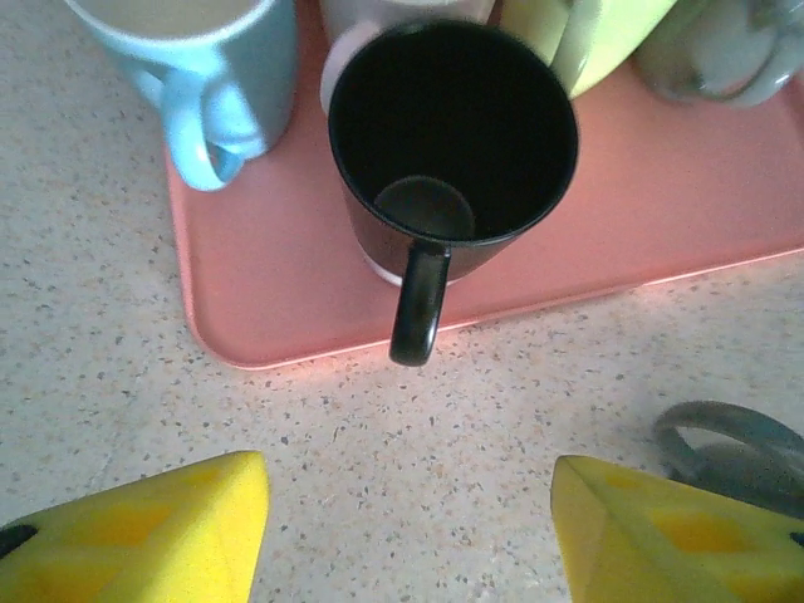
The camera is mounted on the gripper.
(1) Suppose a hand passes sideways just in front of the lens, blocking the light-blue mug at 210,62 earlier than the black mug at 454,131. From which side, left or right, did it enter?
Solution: left
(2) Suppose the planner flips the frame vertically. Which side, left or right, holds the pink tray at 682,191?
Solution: right
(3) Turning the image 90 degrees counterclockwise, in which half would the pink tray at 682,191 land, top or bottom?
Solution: top
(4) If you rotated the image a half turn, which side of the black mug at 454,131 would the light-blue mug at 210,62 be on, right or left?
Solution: right
